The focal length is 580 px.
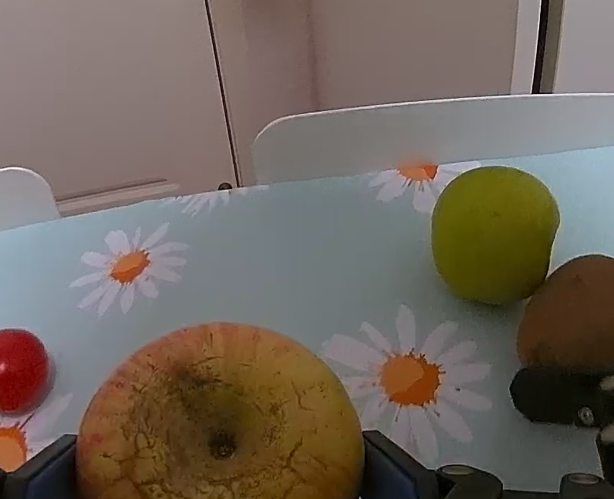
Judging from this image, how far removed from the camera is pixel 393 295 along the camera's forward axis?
0.773 ft

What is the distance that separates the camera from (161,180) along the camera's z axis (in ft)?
4.27

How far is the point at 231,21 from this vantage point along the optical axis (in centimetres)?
108.5

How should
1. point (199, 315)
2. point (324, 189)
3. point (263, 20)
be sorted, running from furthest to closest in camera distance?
point (263, 20), point (324, 189), point (199, 315)

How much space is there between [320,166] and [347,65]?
25.22 inches

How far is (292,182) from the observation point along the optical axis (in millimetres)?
294

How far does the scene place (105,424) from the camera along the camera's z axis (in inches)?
4.69

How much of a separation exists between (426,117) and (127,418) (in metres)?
0.22

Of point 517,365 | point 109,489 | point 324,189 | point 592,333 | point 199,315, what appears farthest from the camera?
point 324,189

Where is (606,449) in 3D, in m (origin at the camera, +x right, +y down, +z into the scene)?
(0.069, 0.042, 0.111)

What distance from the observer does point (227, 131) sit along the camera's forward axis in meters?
1.25

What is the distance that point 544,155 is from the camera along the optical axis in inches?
12.06

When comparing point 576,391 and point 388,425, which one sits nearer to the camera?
point 576,391

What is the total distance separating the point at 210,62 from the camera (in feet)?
3.73

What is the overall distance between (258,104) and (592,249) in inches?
41.15

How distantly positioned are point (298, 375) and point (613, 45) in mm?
367

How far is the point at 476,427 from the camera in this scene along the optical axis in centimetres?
18.7

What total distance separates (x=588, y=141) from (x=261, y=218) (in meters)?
0.20

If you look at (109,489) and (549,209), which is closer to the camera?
(109,489)

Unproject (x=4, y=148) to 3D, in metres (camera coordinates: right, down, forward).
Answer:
(-0.667, -0.243, 1.152)

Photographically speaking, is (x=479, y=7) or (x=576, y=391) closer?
(x=576, y=391)

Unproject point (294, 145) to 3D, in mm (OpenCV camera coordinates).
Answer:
(-6, -52, 284)
